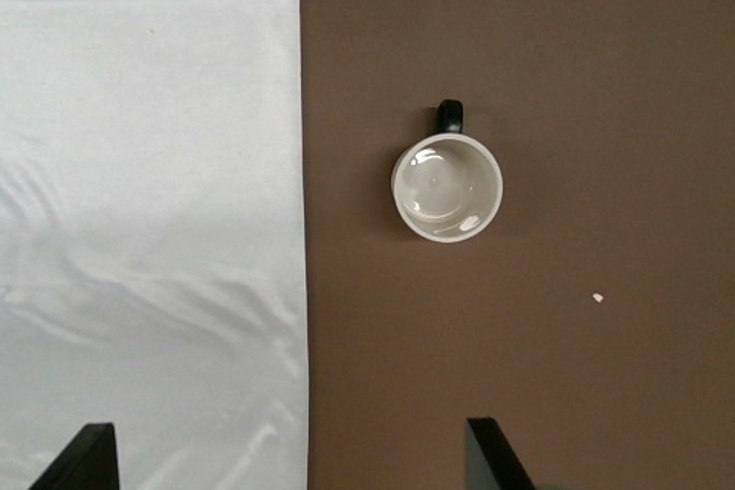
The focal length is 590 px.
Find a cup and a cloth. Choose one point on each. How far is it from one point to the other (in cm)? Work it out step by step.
Cup: at (445, 177), depth ≈ 60.1 cm
Cloth: at (72, 220), depth ≈ 61.7 cm
Gap across the image ≈ 38.9 cm
Depth gap = 61.7 - 60.1 = 1.6 cm
Straight-line distance = √(gap across the image² + depth gap²) = √(38.9² + 1.6²) = 38.9 cm
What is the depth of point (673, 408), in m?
0.626
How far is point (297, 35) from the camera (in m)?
0.591
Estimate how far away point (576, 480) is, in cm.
63.9
